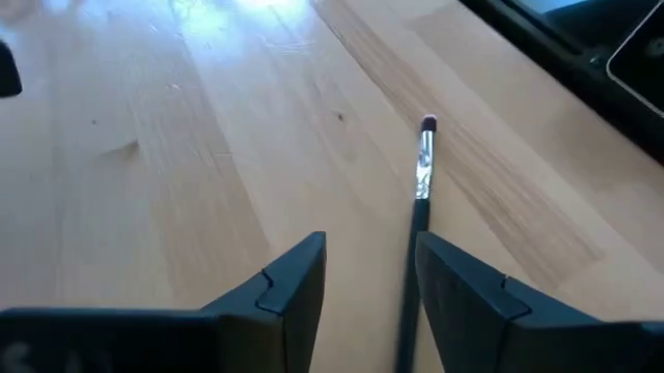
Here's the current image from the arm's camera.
Where does the handle at (417, 224) sit, left or right, with respect to the gripper? Right
How far must the end effector move forward until its tips are level with the handle at (417, 224)? Around 4.7 centimeters
